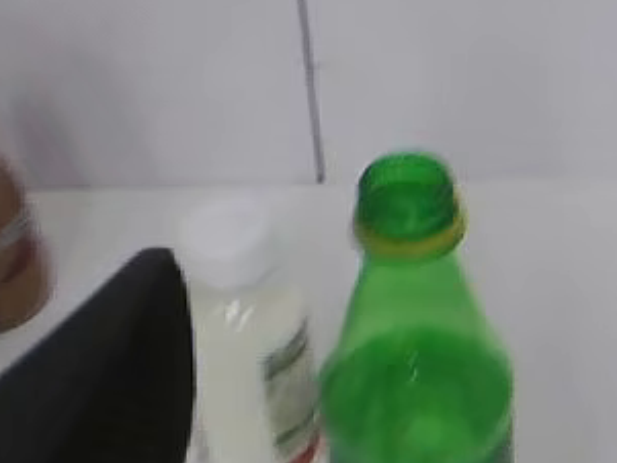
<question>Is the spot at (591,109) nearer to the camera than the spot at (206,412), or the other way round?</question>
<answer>The spot at (206,412)</answer>
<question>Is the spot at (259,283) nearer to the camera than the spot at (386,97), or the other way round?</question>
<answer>The spot at (259,283)</answer>
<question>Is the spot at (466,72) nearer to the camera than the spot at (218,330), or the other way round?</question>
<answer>The spot at (218,330)</answer>
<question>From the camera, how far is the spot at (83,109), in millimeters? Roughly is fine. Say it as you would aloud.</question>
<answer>Six hundred thirty-four millimetres</answer>
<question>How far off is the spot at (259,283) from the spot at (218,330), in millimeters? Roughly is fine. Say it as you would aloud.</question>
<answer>Twenty-four millimetres</answer>
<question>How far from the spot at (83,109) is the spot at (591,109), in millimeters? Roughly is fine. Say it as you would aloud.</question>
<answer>Three hundred ten millimetres</answer>
